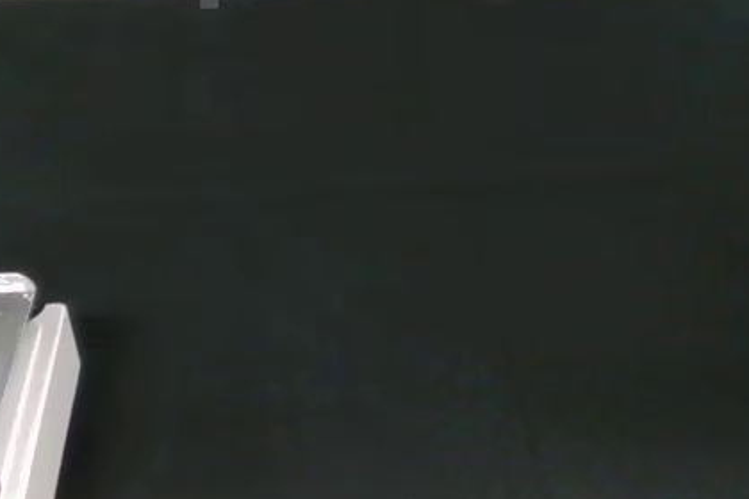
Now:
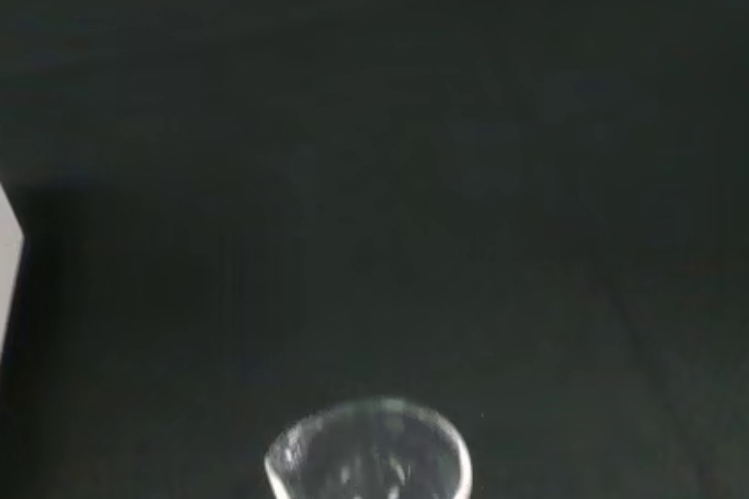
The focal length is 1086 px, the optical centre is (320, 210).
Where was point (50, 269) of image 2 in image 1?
[100, 395]
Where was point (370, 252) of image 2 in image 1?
[357, 416]
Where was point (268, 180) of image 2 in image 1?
[281, 337]
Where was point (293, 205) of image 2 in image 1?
[299, 363]
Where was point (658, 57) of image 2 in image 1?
[607, 269]
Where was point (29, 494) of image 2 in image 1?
out of view
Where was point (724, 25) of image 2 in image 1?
[664, 246]
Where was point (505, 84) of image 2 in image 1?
[481, 274]
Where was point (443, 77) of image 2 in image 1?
[431, 259]
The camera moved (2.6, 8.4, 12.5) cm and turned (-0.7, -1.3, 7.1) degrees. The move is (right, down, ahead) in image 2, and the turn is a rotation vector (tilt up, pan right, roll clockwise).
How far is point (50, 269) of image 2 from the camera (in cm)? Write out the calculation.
Match in image 1: (100, 395)
Lens distortion: small
With the camera's turn undone = (100, 395) rotated by (0.7, 1.3, -7.1) degrees = (149, 405)
Parallax in y = 405 - 269 = 136 px
Pixels from centre = 405 - 210 = 195 px
Depth = (focal length × move down - pixels from centre × move ahead) / parallax = (1086 × 8.4 - 195 × 12.5) / 136 = (9122.4 - 2437.5) / 136 = 6684.9 / 136 = 49.2 cm
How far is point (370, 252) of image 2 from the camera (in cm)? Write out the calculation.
Match in image 1: (357, 416)
Lens distortion: small
With the camera's turn undone = (357, 416) rotated by (0.7, 1.3, -7.1) degrees = (406, 395)
Parallax in y = 395 - 252 = 143 px
Pixels from centre = 395 - 210 = 185 px
Depth = (focal length × move down - pixels from centre × move ahead) / parallax = (1086 × 8.4 - 185 × 12.5) / 143 = (9122.4 - 2312.5) / 143 = 6809.9 / 143 = 47.6 cm
